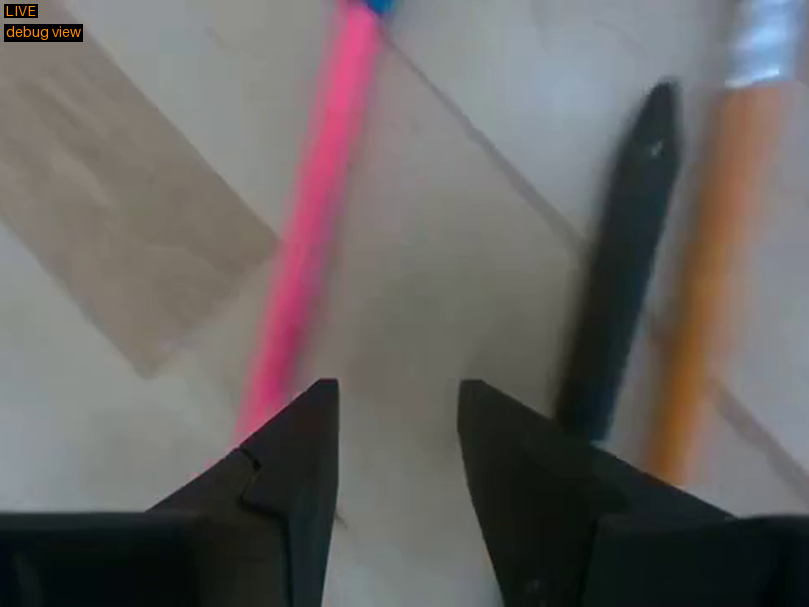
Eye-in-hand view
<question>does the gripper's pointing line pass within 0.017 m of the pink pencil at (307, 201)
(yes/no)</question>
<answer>no</answer>
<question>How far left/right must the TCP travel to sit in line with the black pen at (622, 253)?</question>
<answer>Estimate: 0.041 m to the right.</answer>
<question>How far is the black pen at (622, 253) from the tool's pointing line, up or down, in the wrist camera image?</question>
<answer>Should be 0.029 m up.</answer>
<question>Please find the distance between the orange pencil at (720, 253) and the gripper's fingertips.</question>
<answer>The orange pencil at (720, 253) is 0.065 m away.</answer>
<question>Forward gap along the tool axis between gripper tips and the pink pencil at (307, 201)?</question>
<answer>Approximately 0.018 m.</answer>
